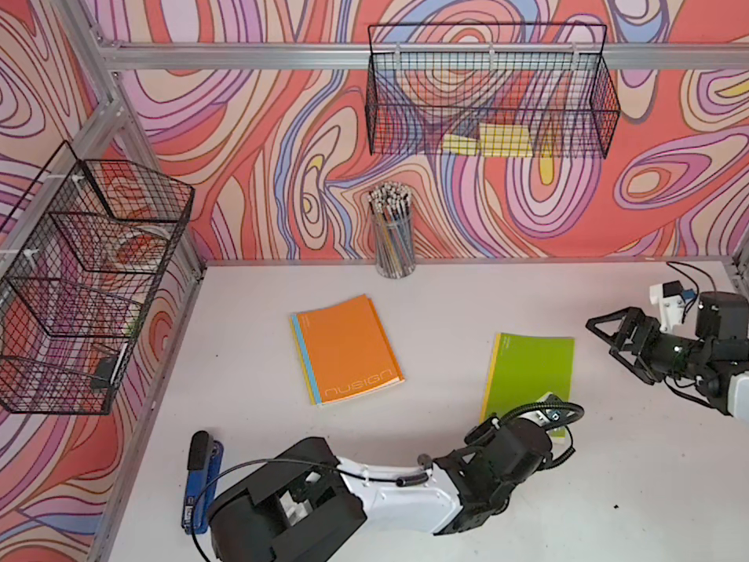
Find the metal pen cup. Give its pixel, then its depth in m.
(394, 219), 1.090 m
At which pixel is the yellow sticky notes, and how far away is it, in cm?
(507, 142), 84.1 cm
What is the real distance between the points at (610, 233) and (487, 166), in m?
0.309
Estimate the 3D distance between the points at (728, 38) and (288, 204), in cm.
83.1
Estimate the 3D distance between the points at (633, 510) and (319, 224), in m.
0.792
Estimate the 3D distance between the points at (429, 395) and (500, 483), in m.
0.337
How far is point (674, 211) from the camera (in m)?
1.169
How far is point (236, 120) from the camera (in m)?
1.012
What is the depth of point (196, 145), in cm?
104.7
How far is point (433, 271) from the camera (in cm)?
123.3
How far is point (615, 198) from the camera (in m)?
1.159
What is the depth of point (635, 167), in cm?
109.7
